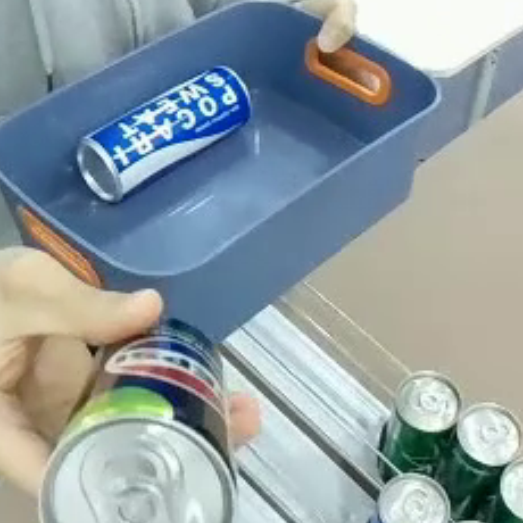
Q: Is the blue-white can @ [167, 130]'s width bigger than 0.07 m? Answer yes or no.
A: No.
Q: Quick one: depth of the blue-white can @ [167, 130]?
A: Approx. 0.567 m.
